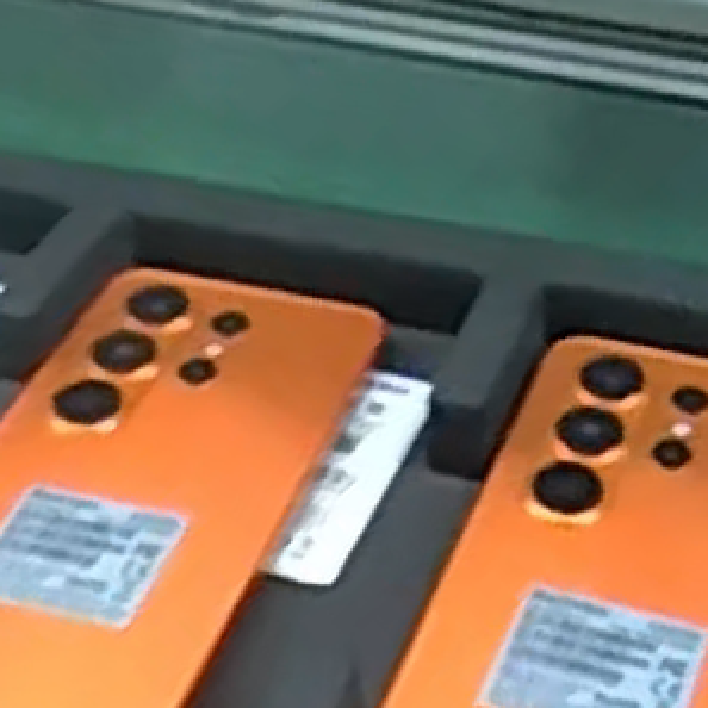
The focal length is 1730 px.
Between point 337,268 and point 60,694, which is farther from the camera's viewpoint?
point 337,268

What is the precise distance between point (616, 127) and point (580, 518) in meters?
0.551

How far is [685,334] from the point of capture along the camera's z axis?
42.5 cm

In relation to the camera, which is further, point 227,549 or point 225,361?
point 225,361

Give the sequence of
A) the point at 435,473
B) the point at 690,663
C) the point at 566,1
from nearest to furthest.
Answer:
1. the point at 690,663
2. the point at 435,473
3. the point at 566,1

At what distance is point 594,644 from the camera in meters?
0.355

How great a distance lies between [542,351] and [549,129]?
506 mm

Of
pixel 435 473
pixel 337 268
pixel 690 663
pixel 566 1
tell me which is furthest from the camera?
pixel 566 1

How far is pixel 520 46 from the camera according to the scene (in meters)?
0.947

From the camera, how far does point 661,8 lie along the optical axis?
0.942 meters

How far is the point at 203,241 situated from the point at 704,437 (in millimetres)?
145

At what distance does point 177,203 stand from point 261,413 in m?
0.078

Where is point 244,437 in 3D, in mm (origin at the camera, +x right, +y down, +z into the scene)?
(-26, 20, 413)

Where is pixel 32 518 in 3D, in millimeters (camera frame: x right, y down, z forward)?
(-72, 37, 393)

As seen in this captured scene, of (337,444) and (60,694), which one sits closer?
(60,694)

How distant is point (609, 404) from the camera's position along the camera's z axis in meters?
0.409

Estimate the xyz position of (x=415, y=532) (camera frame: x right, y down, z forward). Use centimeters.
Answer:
(1.4, 4.1, 39.9)

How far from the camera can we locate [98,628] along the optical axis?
0.368 meters

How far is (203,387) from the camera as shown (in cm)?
42.8

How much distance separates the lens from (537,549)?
0.379 m

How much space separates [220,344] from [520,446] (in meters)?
0.085

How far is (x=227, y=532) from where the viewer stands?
0.385 metres

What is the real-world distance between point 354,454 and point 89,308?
0.270 ft
